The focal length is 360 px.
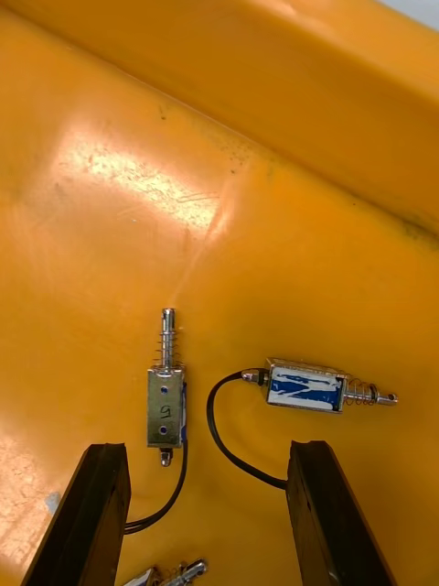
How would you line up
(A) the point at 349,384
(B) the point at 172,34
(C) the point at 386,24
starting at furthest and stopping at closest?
1. (A) the point at 349,384
2. (B) the point at 172,34
3. (C) the point at 386,24

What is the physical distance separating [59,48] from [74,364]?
0.458 feet

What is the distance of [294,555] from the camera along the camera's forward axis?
0.15m

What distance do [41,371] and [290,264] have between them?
0.385ft

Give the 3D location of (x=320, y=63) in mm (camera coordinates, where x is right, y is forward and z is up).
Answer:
(29, 94, 58)

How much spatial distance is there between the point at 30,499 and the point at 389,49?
20.6 cm

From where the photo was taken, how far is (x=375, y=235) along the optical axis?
0.494 ft

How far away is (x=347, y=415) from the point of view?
15.0 cm

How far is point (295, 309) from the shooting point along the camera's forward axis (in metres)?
0.15

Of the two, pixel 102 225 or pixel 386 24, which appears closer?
pixel 386 24

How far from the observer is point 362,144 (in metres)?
0.12

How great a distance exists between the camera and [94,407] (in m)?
0.15

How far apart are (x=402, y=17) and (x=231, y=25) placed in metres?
0.04

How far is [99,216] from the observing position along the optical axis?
15.6cm

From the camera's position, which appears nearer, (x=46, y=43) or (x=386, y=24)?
(x=386, y=24)

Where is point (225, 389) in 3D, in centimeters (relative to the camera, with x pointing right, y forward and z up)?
(0.6, 15.3, -4.5)

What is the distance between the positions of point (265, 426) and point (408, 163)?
0.11 m

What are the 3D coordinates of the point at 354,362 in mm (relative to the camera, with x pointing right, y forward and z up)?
(60, 150, -33)

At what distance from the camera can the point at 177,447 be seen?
0.463 feet

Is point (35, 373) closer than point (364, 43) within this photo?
No

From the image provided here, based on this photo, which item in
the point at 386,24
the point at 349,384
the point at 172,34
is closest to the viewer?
the point at 386,24

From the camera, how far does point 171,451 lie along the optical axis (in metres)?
0.15

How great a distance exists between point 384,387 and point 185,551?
110 mm
